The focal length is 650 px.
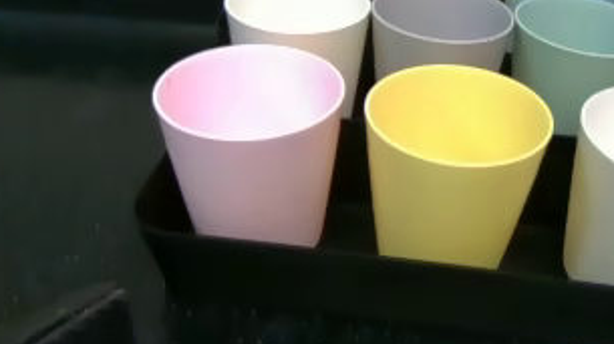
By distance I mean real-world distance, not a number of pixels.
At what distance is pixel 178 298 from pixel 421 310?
0.10 metres

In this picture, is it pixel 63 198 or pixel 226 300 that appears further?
pixel 63 198

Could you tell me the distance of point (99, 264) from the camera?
311mm

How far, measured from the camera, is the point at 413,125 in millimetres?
294

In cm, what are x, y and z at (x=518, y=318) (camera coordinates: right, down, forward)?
(8.5, 5.9, 25.6)

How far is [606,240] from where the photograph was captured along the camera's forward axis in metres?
0.24

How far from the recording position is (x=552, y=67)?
30.6 centimetres

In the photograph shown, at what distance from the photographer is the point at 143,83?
44.4cm

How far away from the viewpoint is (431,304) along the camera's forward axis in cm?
26.3

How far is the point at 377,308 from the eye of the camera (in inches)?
10.70

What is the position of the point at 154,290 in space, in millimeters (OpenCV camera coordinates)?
(-64, 51, 296)

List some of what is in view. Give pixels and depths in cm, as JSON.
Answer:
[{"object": "black tray", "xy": [443, 300], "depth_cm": 25.9}]

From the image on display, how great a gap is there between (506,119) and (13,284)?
223 millimetres

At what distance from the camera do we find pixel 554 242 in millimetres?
309

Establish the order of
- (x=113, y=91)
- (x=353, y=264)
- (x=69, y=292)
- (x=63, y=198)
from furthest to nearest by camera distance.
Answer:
(x=113, y=91), (x=63, y=198), (x=69, y=292), (x=353, y=264)

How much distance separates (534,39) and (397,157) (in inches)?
4.70

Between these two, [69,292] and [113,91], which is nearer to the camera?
[69,292]

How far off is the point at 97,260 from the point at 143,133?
104 millimetres
